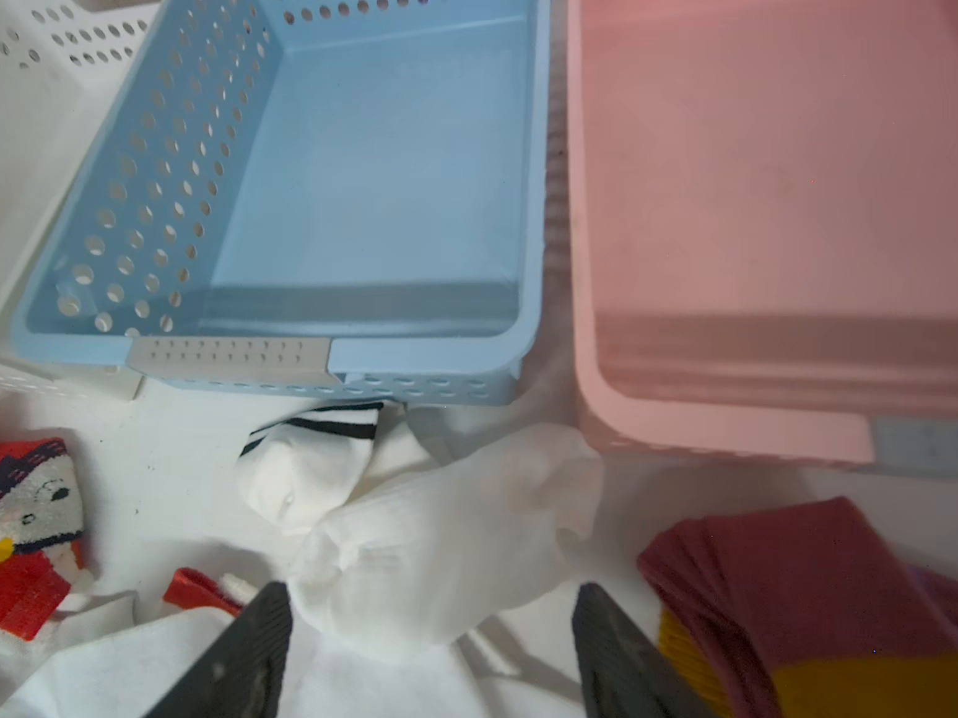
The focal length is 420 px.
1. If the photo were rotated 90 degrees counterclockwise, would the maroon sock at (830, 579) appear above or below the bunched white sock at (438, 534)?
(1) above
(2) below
(1)
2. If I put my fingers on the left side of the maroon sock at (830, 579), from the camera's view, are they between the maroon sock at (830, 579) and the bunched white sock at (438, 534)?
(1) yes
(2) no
(1)
